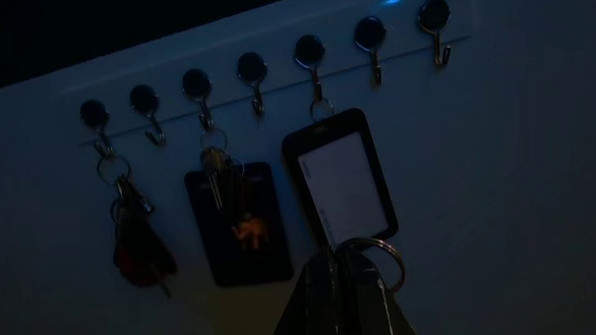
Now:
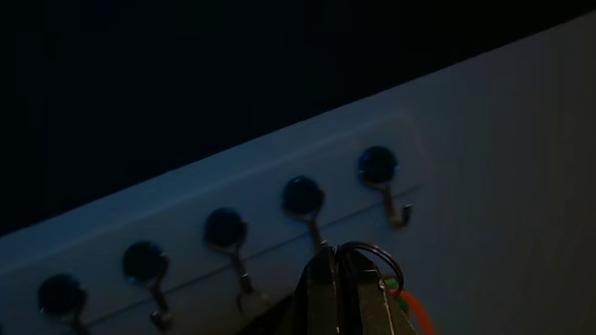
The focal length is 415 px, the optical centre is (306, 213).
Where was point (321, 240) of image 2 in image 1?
[378, 72]
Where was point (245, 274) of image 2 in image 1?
[319, 83]
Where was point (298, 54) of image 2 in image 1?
out of view
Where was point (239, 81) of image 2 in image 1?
out of view
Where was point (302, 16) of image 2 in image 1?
out of view
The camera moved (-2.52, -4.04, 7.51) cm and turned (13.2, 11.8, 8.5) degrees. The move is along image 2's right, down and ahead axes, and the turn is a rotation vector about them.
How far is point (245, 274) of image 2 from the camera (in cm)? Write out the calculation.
Match in image 1: (319, 83)
Lens distortion: small
Without the rotation = (319, 83) rotated by (-13.2, -11.8, -8.5) degrees = (222, 187)
Shift in y = 187 - 274 = -87 px
Pixels from centre = 187 - 213 = -26 px
Depth = (focal length · move down - pixels from centre · move ahead) / shift = (415 · (-4.04) - (-26) · 7.51) / (-87) = (-1676.6 - (-195.26)) / (-87) = -1481.34 / (-87) = 17.0 cm
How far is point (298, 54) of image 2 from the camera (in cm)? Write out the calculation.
Match in image 1: out of view, so can't triangulate
Depth ≈ 19.3 cm
